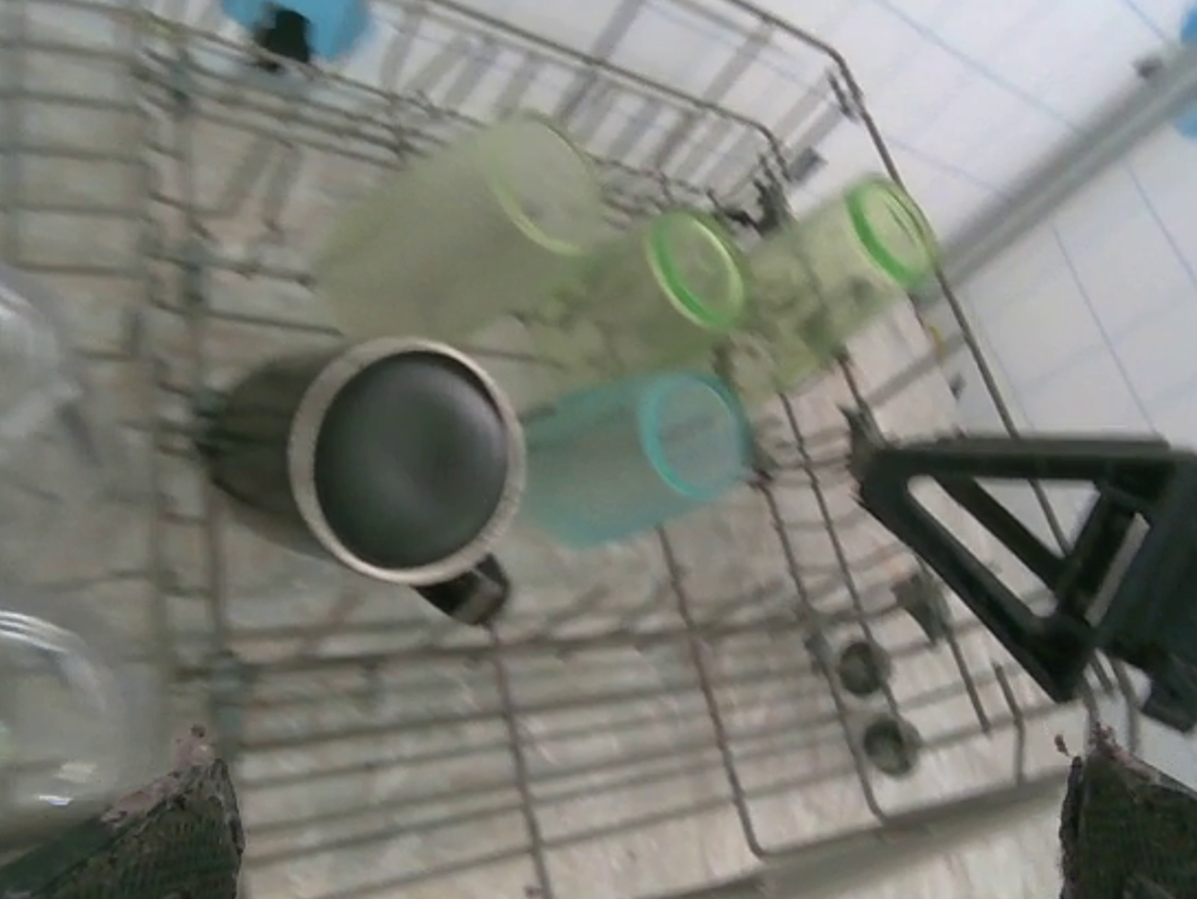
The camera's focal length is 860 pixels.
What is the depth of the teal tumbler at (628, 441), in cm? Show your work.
True size ≈ 6.4 cm
Endpoints: (614, 384), (649, 527)
Apparent size = sqrt((649 - 614)^2 + (527 - 384)^2) = 147 px
Distance from the camera = focal length * true size / apparent size = 860 * 6.4 / 147 = 37.4 cm
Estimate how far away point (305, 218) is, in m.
0.458
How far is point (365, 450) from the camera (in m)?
0.271
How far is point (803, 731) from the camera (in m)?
0.490
